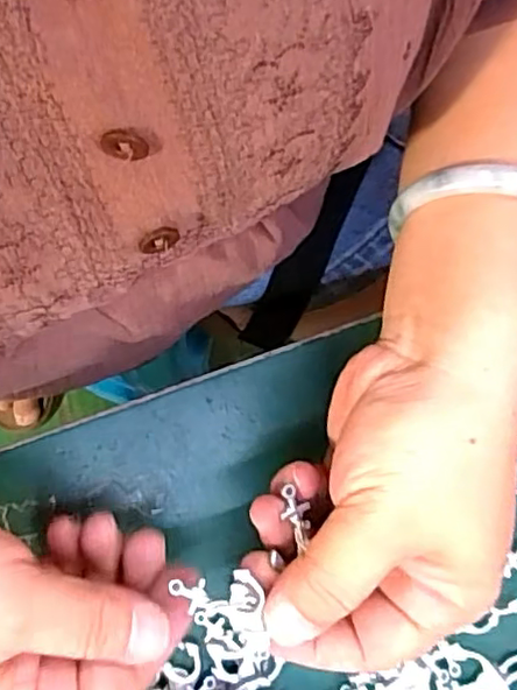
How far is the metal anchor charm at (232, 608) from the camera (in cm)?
22.2
